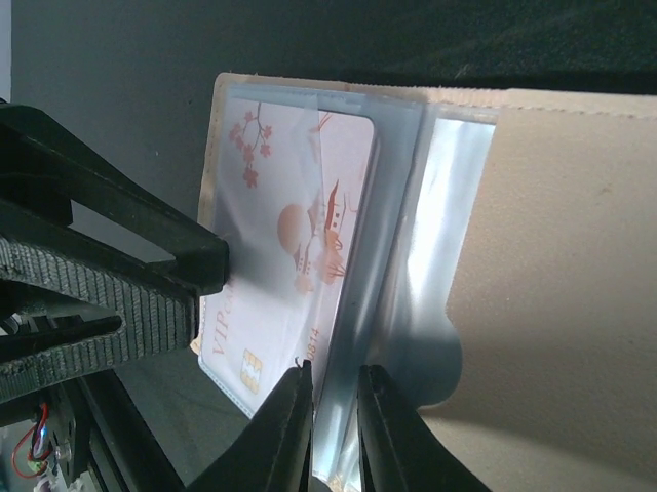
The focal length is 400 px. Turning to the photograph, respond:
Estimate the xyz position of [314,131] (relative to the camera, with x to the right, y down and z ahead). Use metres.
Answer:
(-0.002, -0.028, 0.099)

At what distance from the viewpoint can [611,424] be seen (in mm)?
66

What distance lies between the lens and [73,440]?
26.9 cm

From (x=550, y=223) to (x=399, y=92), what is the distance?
4.3 cm

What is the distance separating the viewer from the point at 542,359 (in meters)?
0.072

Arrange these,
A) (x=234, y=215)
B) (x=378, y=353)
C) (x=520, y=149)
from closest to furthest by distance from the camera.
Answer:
1. (x=520, y=149)
2. (x=378, y=353)
3. (x=234, y=215)

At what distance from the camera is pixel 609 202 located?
0.211ft

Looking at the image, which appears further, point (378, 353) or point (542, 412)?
point (378, 353)

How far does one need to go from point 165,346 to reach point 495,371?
0.071 metres

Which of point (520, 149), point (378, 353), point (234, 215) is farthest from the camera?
point (234, 215)

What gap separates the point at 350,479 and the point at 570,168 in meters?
0.086

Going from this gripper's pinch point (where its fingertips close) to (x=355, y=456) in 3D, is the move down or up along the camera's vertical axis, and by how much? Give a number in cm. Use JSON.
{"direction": "down", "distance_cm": 1.8}

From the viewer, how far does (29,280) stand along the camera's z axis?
0.081 m

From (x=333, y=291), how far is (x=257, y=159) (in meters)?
0.046

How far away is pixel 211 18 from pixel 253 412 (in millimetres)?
138

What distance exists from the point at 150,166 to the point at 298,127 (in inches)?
4.55

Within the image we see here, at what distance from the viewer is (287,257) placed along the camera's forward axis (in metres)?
0.106

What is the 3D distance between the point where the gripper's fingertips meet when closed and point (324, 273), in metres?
0.027

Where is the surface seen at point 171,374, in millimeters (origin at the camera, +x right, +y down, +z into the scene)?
(-70, 59, 184)

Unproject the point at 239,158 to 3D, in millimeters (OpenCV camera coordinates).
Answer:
(-26, -27, 122)

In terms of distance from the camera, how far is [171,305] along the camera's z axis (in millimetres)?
87

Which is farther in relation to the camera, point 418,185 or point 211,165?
point 211,165

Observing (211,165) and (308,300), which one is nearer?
(308,300)

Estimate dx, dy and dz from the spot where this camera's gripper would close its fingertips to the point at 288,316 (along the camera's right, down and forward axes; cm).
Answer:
(-1.2, -1.5, 1.0)

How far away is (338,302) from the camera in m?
0.094

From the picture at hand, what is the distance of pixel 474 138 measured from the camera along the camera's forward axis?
77mm

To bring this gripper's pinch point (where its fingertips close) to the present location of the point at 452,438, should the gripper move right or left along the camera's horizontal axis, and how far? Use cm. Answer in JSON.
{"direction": "right", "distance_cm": 2.4}
